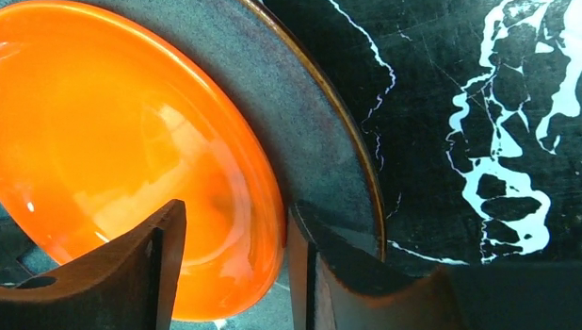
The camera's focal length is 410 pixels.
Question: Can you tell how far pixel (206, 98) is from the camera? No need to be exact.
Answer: Around 0.12 m.

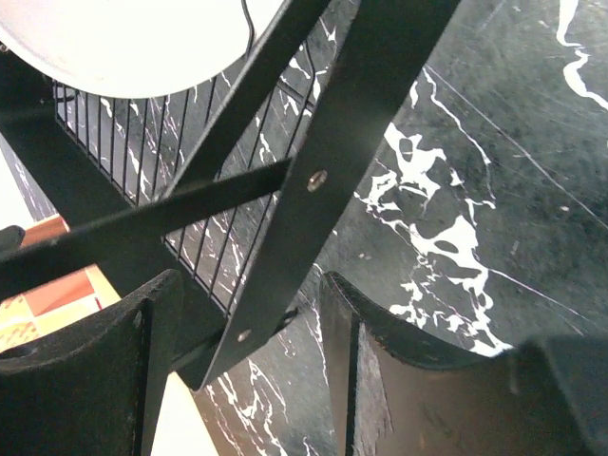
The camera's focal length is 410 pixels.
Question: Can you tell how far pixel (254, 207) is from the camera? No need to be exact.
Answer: Around 0.24 m.

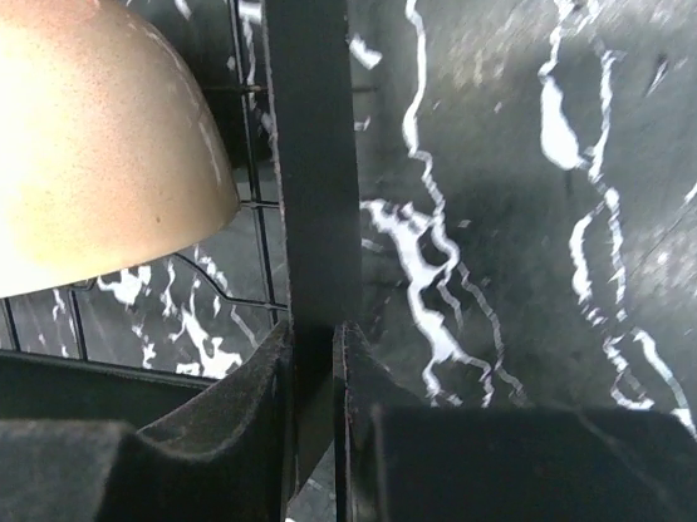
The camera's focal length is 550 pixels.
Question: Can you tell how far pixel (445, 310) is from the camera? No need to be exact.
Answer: Around 0.19 m.

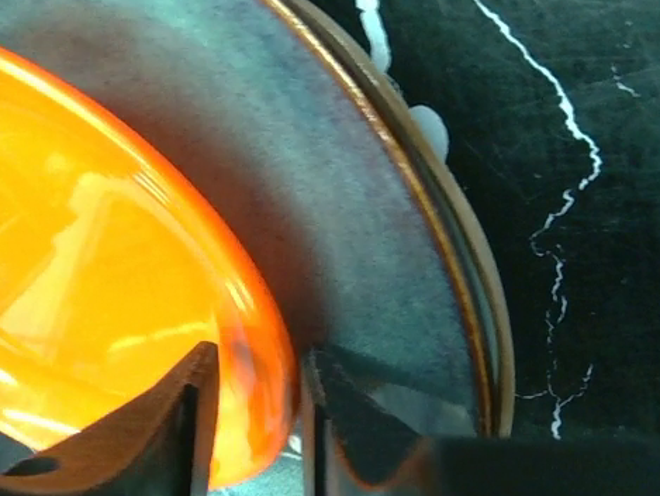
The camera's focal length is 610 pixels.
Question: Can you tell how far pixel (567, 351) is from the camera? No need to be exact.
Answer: Around 0.14 m.

